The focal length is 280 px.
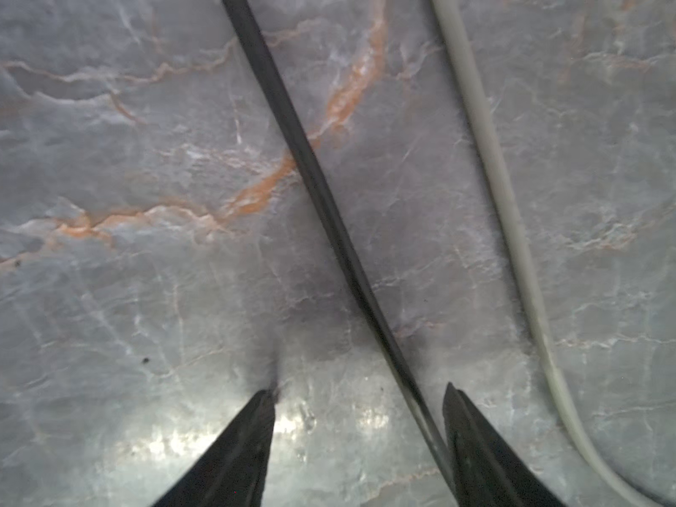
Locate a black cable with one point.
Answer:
[300, 145]

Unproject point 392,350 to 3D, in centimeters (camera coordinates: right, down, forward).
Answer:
(2.0, 3.2, 10.2)

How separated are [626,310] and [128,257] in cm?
18.1

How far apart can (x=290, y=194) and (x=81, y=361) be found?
0.082 metres

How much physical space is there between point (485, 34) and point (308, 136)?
6.3 centimetres

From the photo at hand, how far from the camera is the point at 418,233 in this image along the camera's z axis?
3.75 inches

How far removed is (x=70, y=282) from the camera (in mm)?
92

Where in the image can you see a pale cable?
(501, 185)

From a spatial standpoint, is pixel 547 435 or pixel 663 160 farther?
pixel 547 435

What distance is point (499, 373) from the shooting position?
10.8 centimetres

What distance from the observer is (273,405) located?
0.102 metres

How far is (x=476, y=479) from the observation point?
6.1 cm

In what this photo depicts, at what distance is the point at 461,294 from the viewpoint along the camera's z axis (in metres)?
0.101

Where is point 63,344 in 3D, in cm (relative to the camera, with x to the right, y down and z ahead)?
(-8.5, 2.6, 9.6)

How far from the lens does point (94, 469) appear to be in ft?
0.347

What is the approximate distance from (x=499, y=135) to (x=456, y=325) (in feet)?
0.209

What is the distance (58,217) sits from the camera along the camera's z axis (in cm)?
8.9
